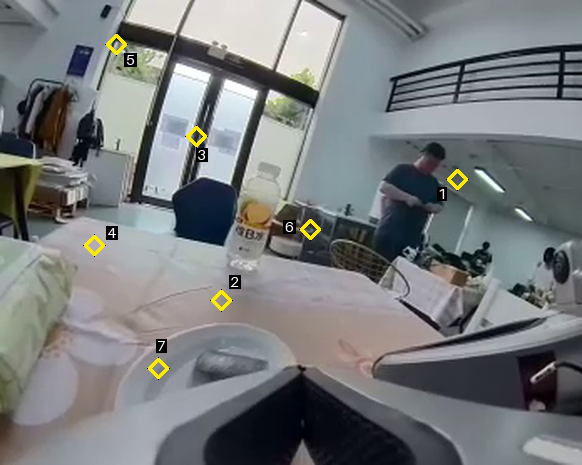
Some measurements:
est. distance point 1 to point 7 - 5.01 m
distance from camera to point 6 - 2.82 m
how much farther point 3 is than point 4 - 2.80 m
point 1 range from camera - 3.98 m
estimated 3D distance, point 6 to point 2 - 2.52 m
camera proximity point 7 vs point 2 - point 7
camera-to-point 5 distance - 2.31 m
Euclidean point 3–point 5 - 1.54 m
